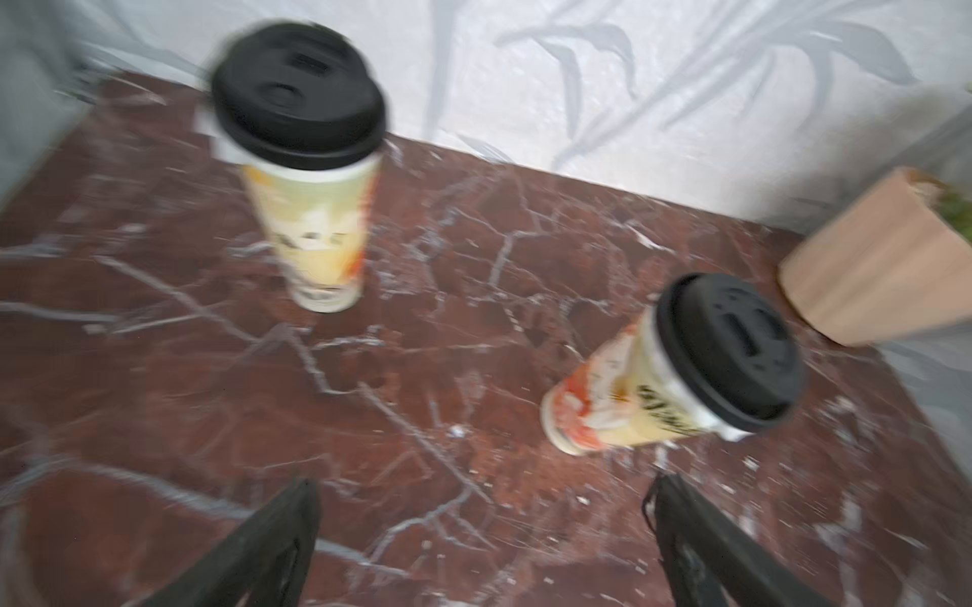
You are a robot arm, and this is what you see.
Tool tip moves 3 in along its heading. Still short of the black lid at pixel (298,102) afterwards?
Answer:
yes
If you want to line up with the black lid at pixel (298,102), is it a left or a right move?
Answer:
left
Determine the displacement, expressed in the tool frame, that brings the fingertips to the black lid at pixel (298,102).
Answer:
left by 3.6 in / up by 3.7 in / forward by 5.1 in
